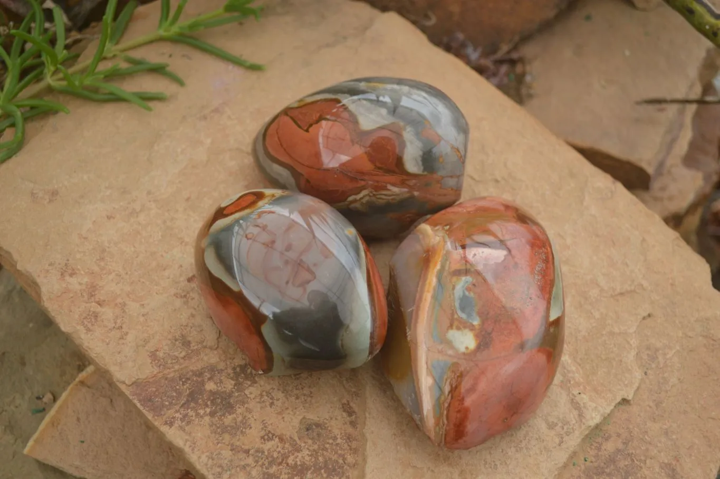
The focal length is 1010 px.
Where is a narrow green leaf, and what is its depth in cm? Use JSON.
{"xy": [110, 96], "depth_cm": 36.8}
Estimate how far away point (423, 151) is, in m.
0.32
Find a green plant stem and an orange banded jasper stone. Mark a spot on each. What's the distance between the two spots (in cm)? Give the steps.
Green plant stem: pixel (120, 49), depth ~ 38.3 cm
Orange banded jasper stone: pixel (473, 321), depth ~ 29.7 cm
Gap across the image ~ 15.7 cm
Depth gap = 38.3 - 29.7 = 8.6 cm
Total distance = sqrt(gap across the image**2 + depth gap**2) = sqrt(15.7**2 + 8.6**2) = 17.9 cm
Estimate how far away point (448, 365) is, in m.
0.30
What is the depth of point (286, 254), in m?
0.29
